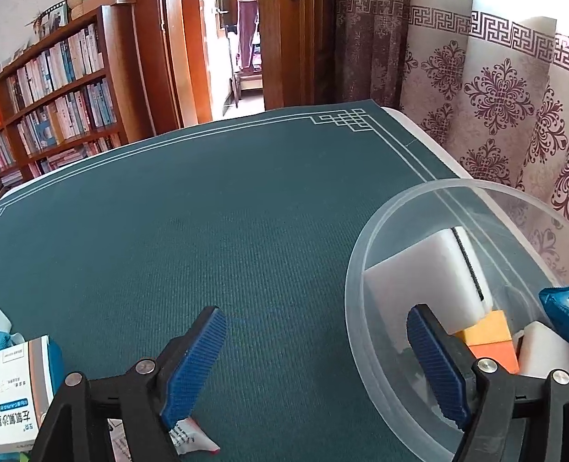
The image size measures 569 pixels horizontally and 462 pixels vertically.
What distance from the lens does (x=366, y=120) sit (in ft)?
1.162

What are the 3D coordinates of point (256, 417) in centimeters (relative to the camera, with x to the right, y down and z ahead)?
(-1.7, 9.8, 12.5)

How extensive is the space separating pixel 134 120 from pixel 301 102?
2.773 feet

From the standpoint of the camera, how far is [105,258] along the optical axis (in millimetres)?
213

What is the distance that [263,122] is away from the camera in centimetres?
36.4

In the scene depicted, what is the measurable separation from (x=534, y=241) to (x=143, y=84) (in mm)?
1383

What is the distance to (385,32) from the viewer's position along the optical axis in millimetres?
545

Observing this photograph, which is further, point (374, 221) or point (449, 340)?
point (374, 221)

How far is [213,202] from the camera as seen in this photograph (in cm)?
25.2

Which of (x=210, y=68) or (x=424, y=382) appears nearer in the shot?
(x=424, y=382)

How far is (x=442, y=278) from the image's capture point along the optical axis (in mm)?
113

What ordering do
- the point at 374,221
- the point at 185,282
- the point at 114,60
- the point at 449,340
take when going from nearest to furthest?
1. the point at 449,340
2. the point at 374,221
3. the point at 185,282
4. the point at 114,60

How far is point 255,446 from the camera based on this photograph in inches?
4.47

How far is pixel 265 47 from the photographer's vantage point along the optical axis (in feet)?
1.329

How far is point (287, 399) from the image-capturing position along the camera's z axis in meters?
0.132

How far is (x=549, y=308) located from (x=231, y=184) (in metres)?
0.284

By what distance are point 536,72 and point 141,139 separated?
1348 millimetres

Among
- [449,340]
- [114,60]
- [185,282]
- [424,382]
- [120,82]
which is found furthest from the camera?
[120,82]

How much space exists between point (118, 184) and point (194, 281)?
19.1cm

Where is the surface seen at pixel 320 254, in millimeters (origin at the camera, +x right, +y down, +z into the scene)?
(26, 17, 201)

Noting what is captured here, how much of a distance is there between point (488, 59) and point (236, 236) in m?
0.459

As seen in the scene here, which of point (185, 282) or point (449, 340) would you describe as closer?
point (449, 340)

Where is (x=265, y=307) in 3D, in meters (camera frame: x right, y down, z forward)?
(-0.013, 0.048, 0.174)
